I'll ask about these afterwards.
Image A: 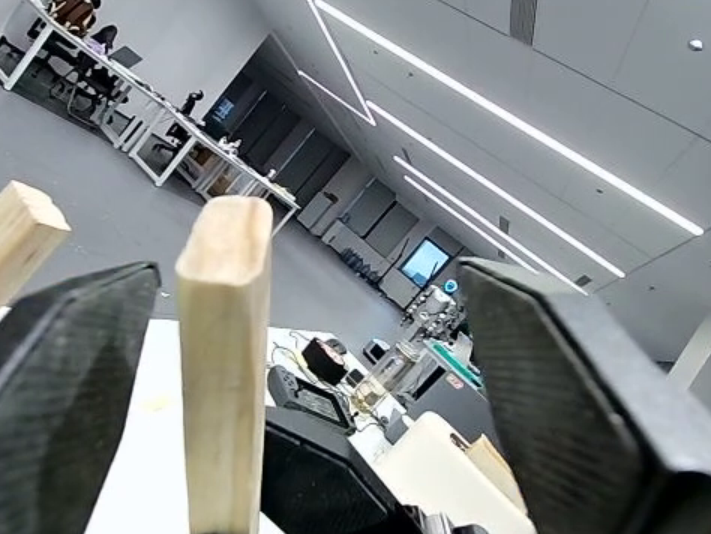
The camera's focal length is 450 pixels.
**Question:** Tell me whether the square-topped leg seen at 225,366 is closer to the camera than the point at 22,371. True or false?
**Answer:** False.

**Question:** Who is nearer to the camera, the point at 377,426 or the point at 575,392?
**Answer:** The point at 575,392, I think.

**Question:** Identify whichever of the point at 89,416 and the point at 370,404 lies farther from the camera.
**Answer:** My answer is the point at 370,404.

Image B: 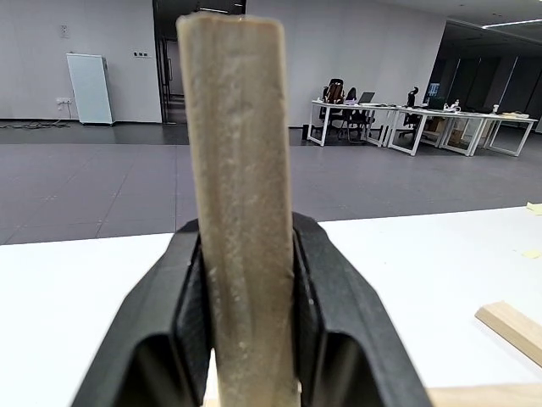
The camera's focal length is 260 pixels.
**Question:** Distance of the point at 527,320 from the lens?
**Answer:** 298 millimeters from the camera.

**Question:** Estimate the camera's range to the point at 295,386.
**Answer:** About 74 millimeters.

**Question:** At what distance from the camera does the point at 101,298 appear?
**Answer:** Close to 304 millimeters.

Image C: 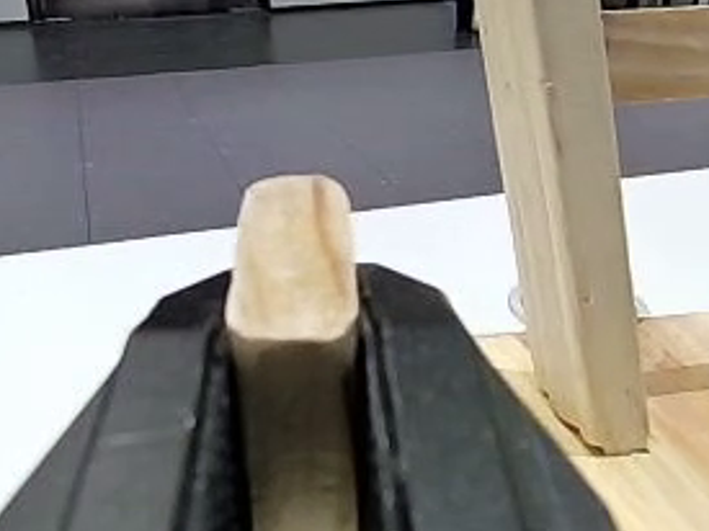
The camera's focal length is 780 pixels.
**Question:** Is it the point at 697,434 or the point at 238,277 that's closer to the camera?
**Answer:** Going with the point at 238,277.

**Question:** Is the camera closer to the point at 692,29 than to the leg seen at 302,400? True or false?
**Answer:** False.

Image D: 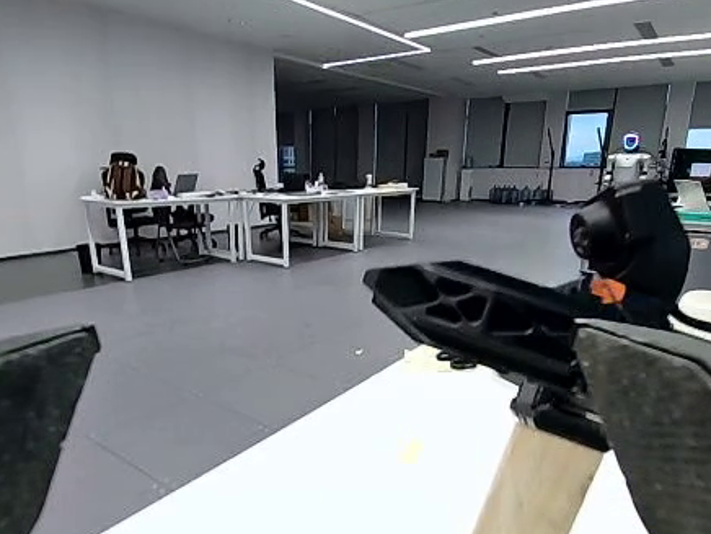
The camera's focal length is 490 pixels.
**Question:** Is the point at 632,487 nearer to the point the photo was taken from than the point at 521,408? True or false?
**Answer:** True.

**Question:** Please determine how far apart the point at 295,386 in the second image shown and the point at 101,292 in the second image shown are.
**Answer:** 322 millimeters or so.

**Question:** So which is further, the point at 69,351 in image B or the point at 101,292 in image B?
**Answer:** The point at 101,292 in image B is deeper.

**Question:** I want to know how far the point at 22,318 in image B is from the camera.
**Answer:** I'd say 268 millimeters.

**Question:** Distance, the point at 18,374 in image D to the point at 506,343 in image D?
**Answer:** That's roughly 132 millimeters.

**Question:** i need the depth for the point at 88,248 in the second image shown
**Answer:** It's 389 millimeters away.

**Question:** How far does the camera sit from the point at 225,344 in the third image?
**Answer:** The point at 225,344 in the third image sits about 77 millimeters away.

